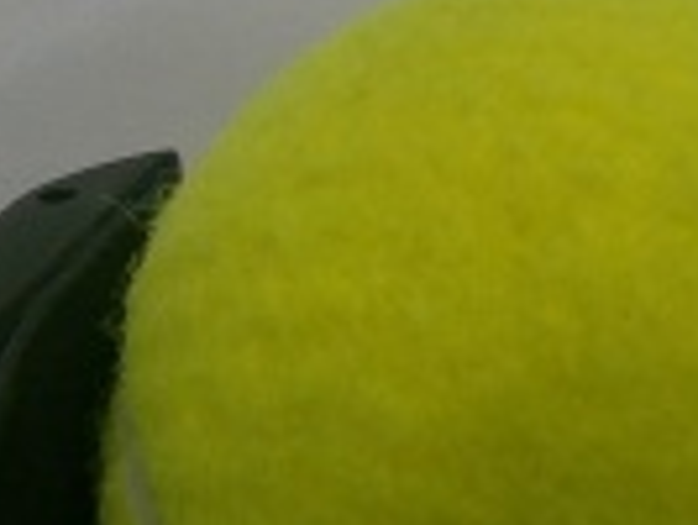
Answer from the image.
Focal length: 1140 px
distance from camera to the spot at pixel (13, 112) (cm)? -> roughly 12.4 centimetres
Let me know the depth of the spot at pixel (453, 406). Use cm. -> roughly 5.4 centimetres
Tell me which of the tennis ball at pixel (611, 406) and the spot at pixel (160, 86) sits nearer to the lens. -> the tennis ball at pixel (611, 406)
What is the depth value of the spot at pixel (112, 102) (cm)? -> roughly 12.4 centimetres
